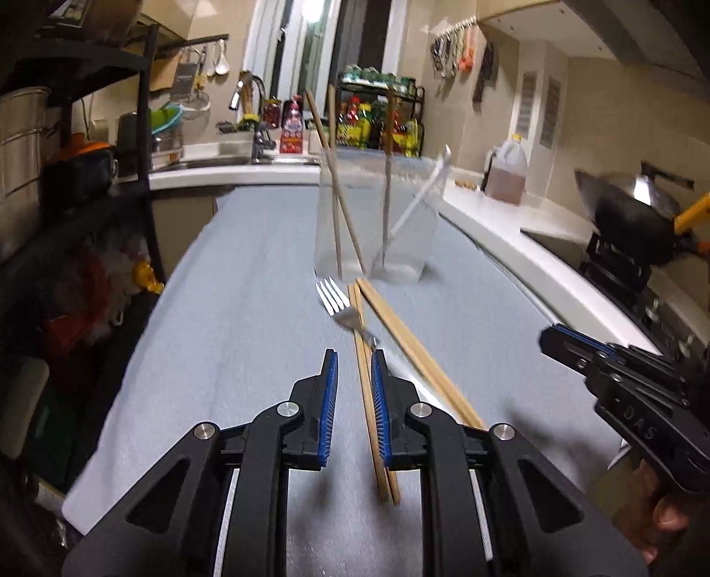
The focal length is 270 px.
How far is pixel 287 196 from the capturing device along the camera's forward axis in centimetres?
62.1

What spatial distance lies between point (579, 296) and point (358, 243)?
0.302 m

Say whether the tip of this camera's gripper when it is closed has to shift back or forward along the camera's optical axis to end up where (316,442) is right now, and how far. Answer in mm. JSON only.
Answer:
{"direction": "back", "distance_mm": 63}

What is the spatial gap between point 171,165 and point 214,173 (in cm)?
50.7

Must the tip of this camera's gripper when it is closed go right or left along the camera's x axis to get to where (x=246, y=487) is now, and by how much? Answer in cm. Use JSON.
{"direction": "left", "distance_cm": 2.5}

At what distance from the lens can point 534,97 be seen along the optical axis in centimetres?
64.7

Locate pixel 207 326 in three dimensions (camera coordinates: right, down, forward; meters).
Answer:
(-0.142, 0.037, 0.231)

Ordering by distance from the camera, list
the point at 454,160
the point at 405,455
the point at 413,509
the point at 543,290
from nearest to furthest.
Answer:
the point at 405,455, the point at 413,509, the point at 543,290, the point at 454,160

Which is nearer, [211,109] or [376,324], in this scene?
[376,324]

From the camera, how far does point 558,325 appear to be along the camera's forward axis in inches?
5.46

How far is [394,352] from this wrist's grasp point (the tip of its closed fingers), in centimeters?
11.9

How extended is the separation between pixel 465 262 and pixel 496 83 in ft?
2.784

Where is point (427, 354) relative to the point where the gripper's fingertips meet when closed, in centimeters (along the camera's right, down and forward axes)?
(6.6, 2.6, 10.7)

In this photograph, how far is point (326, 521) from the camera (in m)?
0.112

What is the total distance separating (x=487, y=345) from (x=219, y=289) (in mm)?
301

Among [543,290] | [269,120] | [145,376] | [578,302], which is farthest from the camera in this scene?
[269,120]

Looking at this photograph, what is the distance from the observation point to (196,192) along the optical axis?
2.161 ft

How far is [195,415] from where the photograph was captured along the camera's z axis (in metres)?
0.153

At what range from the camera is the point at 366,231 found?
312 millimetres

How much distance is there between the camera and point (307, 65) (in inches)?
39.66

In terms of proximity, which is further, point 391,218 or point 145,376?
point 391,218

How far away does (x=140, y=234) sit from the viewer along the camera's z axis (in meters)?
0.636

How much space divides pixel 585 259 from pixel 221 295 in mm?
643

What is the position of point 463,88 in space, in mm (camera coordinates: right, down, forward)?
(402, -741, 754)

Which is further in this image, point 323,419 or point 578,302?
point 578,302

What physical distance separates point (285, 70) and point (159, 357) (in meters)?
1.417

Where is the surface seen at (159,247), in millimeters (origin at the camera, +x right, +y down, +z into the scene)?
(-639, -133, 716)
